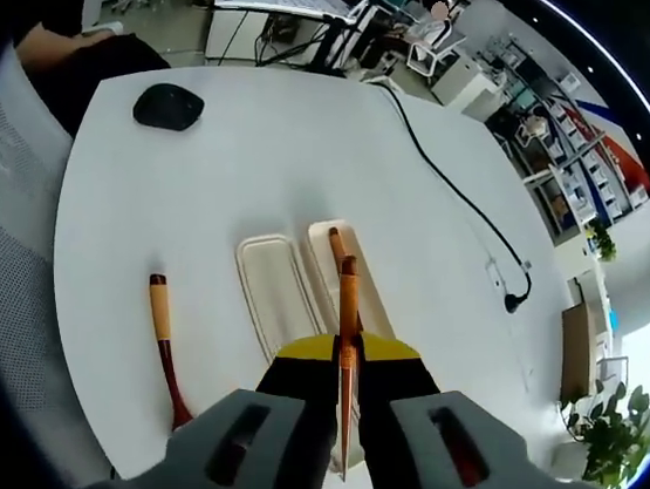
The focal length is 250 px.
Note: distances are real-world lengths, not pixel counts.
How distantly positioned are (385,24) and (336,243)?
2.307 meters

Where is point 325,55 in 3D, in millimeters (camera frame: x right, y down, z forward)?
(-10, -517, 543)

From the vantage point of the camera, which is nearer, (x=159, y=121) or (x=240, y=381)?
(x=240, y=381)

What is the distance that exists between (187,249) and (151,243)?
3.8cm

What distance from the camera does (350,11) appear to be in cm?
29.9

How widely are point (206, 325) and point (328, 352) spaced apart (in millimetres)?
138

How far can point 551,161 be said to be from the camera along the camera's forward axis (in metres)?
2.953

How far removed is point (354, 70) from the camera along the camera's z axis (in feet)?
5.947

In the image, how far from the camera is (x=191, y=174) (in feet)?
0.751

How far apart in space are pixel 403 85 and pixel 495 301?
2887 millimetres

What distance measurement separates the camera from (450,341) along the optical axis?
27.5 cm

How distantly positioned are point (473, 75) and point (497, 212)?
3065 millimetres

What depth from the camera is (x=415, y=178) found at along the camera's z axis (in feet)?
1.238

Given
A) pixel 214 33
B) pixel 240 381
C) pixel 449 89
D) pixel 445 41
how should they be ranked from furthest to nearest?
pixel 449 89
pixel 445 41
pixel 214 33
pixel 240 381

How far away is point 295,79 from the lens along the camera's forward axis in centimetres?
36.5

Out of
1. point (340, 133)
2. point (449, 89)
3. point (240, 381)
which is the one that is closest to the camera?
point (240, 381)

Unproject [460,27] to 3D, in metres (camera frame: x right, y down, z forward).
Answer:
(2.776, -4.507, 3.088)

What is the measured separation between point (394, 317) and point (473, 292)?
16.7 cm

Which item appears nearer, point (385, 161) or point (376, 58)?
point (385, 161)

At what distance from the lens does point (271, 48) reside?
1.652 meters

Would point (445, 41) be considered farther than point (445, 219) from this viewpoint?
Yes

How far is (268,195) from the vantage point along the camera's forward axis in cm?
25.7

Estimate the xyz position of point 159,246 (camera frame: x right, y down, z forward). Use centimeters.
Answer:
(-15.1, 0.5, 19.0)
